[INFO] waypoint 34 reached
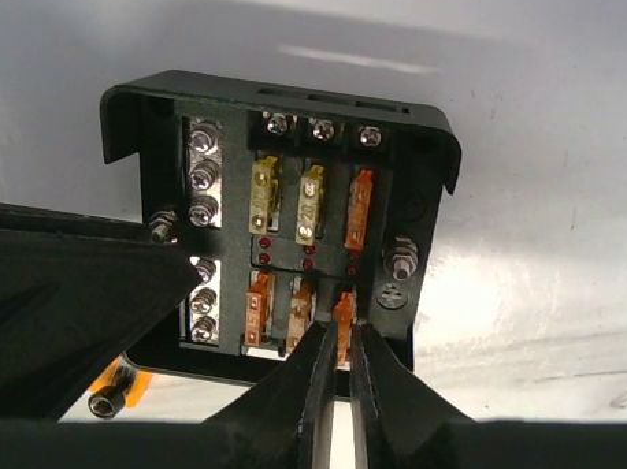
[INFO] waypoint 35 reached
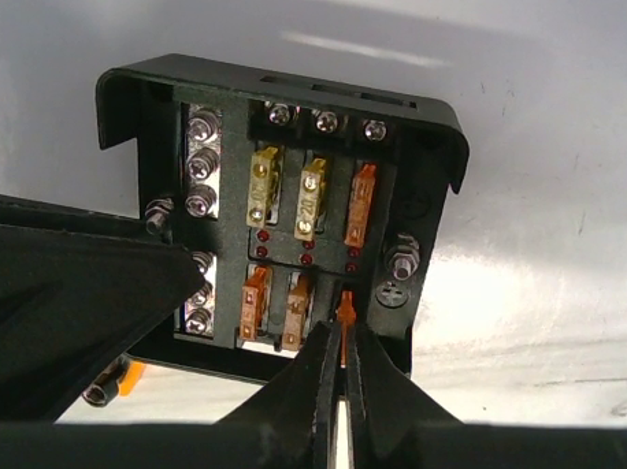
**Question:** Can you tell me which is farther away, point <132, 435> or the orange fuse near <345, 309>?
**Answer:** The orange fuse near <345, 309> lies farther out.

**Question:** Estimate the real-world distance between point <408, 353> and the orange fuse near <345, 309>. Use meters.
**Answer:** Estimated: 0.024 m.

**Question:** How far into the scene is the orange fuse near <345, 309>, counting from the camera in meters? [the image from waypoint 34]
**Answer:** Somewhere near 0.154 m.

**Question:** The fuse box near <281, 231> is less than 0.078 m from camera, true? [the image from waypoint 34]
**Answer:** No

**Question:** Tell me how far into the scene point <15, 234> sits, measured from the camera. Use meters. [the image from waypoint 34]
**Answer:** Approximately 0.118 m.

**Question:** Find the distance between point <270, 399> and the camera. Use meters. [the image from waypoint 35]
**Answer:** Roughly 0.088 m from the viewpoint.

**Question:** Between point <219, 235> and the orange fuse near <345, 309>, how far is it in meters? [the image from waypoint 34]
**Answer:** Roughly 0.041 m.

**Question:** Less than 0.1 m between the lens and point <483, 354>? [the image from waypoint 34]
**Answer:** No

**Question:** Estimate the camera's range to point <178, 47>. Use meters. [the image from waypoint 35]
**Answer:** Estimated at 0.156 m.

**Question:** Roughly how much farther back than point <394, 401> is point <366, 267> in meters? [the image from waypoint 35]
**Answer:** Around 0.062 m deeper.

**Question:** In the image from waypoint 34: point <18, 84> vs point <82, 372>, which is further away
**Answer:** My answer is point <18, 84>.

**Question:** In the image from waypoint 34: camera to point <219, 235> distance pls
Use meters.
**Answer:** Roughly 0.151 m from the viewpoint.

